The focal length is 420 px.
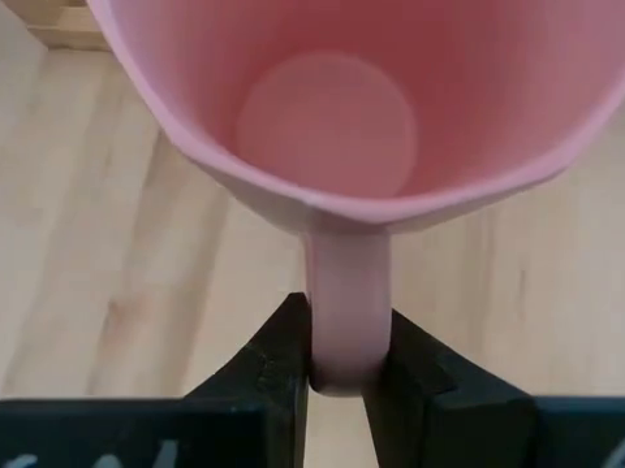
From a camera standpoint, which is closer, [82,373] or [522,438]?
[522,438]

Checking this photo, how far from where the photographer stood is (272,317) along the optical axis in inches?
3.48

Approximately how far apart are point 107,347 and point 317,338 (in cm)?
16.7

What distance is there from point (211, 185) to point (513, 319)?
0.160 m

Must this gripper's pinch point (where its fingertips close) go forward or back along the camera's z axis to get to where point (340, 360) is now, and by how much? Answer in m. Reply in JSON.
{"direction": "back", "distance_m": 0.031}

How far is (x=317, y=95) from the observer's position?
126 millimetres

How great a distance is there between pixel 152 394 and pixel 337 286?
159 mm

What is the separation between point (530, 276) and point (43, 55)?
301mm

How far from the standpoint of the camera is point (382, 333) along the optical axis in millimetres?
79

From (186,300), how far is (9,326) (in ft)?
0.318

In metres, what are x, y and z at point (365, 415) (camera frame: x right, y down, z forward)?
(0.023, 0.080, 0.187)

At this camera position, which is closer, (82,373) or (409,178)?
(409,178)

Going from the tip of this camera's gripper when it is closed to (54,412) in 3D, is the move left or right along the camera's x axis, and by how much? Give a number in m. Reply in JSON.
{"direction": "left", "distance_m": 0.027}

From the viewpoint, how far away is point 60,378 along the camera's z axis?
7.97 inches

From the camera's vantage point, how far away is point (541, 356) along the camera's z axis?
0.614 feet

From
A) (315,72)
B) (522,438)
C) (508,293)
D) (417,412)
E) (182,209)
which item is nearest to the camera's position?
(522,438)

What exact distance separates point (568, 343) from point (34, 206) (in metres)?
0.277

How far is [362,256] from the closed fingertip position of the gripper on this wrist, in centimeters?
3.7

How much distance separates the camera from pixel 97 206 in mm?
224

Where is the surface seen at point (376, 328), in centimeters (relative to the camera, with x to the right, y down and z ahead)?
(1.2, 1.7, 7.8)

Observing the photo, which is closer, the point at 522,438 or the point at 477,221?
the point at 522,438

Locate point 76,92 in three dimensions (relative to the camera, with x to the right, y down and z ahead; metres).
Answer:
(-0.140, -0.084, 0.244)

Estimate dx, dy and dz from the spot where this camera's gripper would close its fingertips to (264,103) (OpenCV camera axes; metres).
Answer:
(-0.020, -0.058, 0.016)

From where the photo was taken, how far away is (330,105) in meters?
0.126

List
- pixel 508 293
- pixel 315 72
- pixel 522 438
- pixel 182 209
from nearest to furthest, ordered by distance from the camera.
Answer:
pixel 522 438
pixel 315 72
pixel 508 293
pixel 182 209

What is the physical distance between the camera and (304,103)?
4.95 inches

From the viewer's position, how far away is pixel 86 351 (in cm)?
20.5
